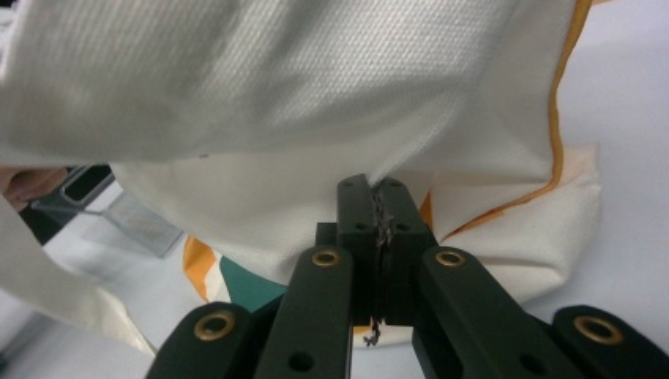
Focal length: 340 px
Compare the spot at pixel [98, 264] with the spot at pixel [445, 291]: which one is closer to the camera? The spot at pixel [445, 291]
Depth to the spot at pixel [633, 289], please. Around 155 mm
At what distance from the camera does the spot at pixel [330, 315] appear? Around 57 mm
I'd like the distance from the camera to the spot at pixel [437, 273]. Around 67 mm
between the spot at pixel [330, 240] and the spot at pixel [63, 335] which is further from camera The spot at pixel [63, 335]
